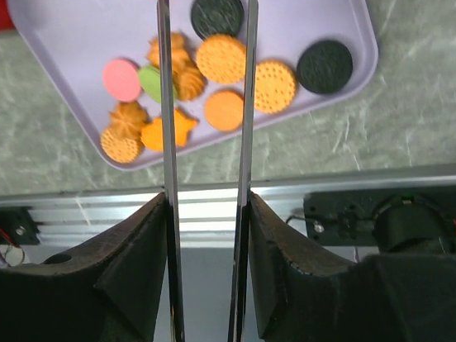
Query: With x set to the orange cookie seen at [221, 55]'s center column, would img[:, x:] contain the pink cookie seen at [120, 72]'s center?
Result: no
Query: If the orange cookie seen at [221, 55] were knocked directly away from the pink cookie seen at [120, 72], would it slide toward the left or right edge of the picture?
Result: right
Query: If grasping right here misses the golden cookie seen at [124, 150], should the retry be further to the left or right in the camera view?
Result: left
